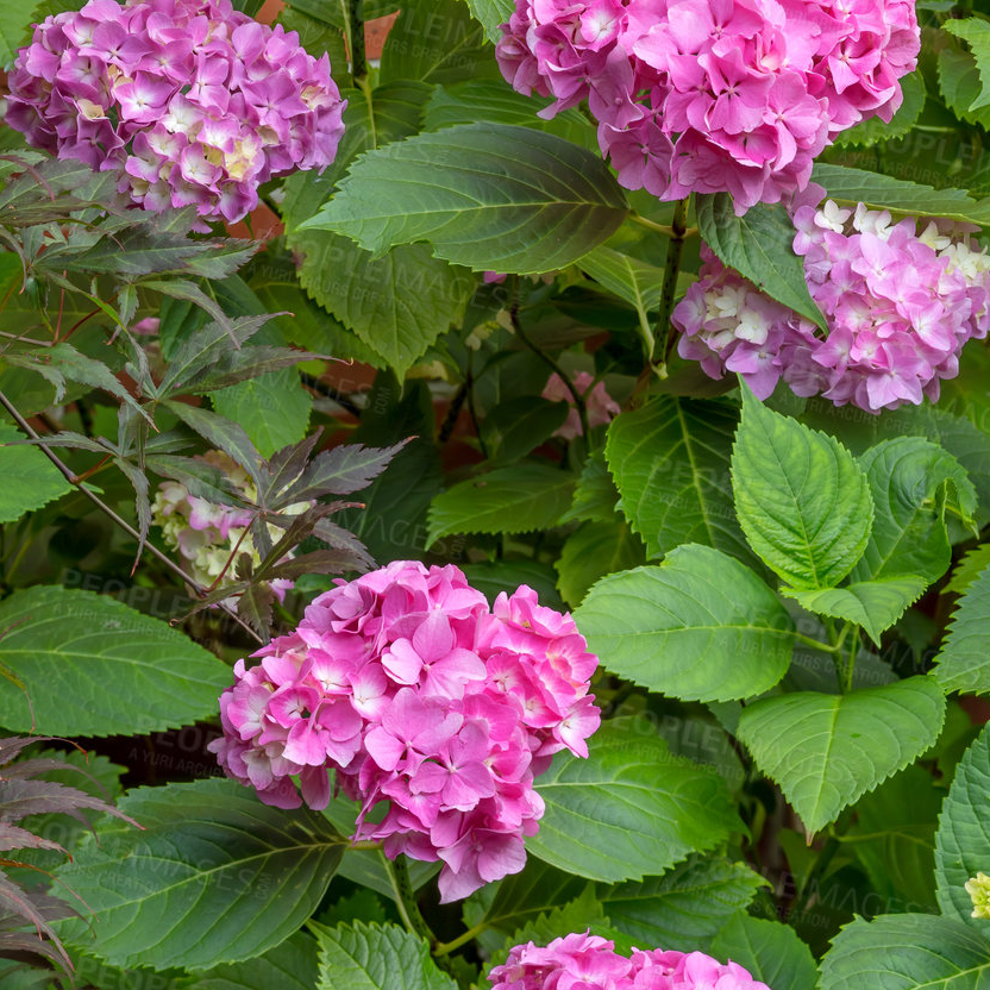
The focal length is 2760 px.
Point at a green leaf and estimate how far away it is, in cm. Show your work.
Location: (478, 200)
Opposite edges: (330, 200), (626, 207)
Size in pixels = sqrt((626 - 330)**2 + (207 - 200)**2) = 296 px
Physical size ~ 12.8 cm
Depth = focal length * physical size / size in pixels = 2760 * 12.8 / 296 = 119.4 cm
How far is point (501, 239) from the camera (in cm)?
117.8
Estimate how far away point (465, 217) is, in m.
1.182
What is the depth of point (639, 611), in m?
1.126
